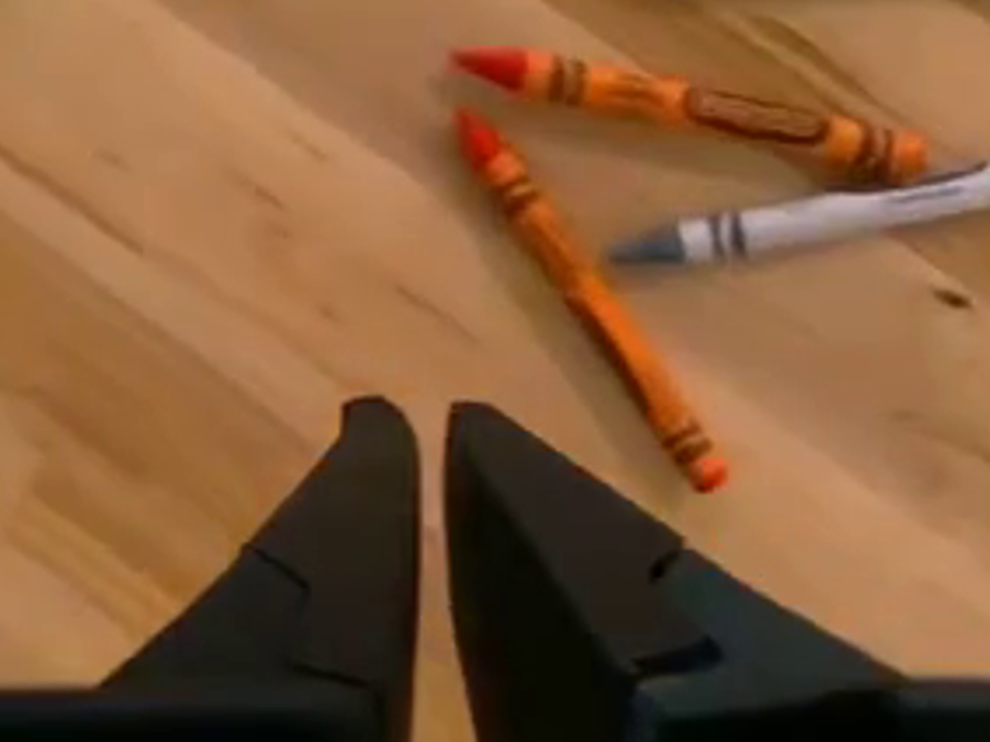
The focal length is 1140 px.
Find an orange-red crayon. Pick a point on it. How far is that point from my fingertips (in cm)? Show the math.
Where the fingertips would meet: pixel (444, 448), depth ≈ 10.9 cm
Orange-red crayon: pixel (501, 169), depth ≈ 22.9 cm
Forward = object depth - fingertip depth = 22.9 - 10.9 = 12.0 cm
Right of the fingertips ≈ 2.3 cm
Down from the fingertips ≈ -3.5 cm
Total distance = √(forward² + right² + down²) = √(12.0² + 2.3² + (-3.5)²) = 12.7 cm
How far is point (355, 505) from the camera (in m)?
0.080
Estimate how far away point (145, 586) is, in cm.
25.1
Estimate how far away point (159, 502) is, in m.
0.249
